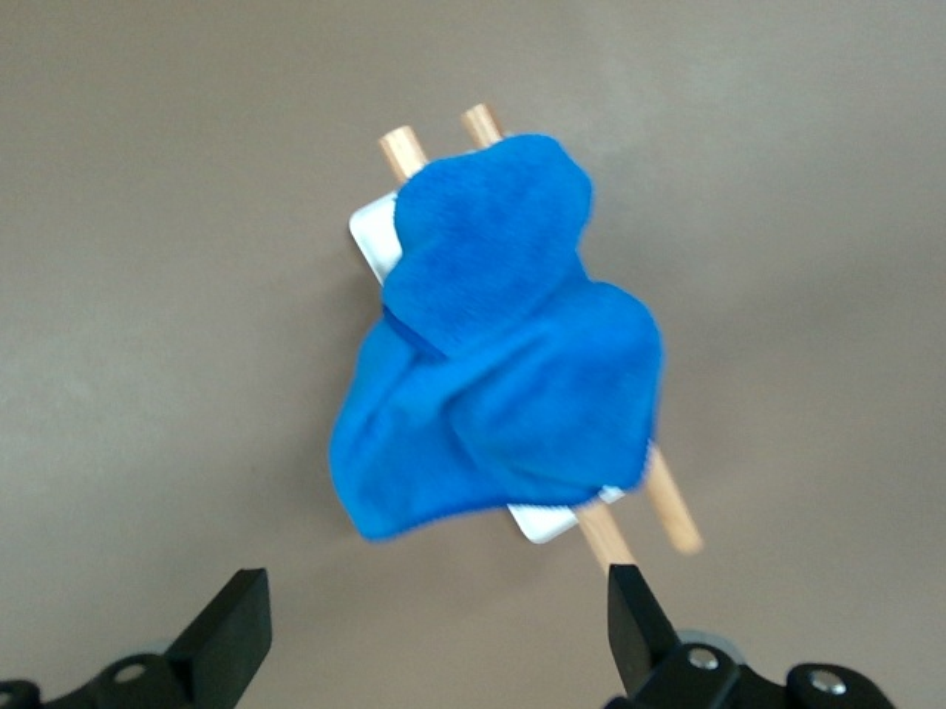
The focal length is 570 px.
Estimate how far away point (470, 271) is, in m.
0.21
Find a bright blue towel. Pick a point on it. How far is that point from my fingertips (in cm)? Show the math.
Where the fingertips would meet: pixel (441, 577), depth ≈ 16.4 cm
Bright blue towel: pixel (504, 387), depth ≈ 22.9 cm
Ahead = object depth - fingertip depth = 22.9 - 16.4 = 6.5 cm
Right of the fingertips ≈ 2.1 cm
Down from the fingertips ≈ -5.2 cm
Straight-line distance = √(ahead² + right² + down²) = √(6.5² + 2.1² + (-5.2)²) = 8.6 cm
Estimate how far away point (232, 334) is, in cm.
34.8
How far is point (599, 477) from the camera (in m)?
0.23
